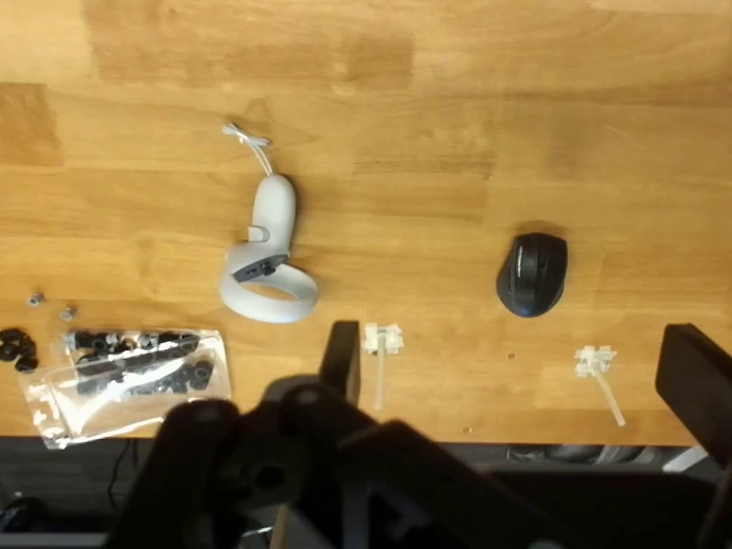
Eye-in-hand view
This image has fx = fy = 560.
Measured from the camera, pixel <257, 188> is 0.541m away.
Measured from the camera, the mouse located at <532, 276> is 0.557m away.
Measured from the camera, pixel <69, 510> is 2.199m away.
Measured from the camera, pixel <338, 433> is 0.102m away.
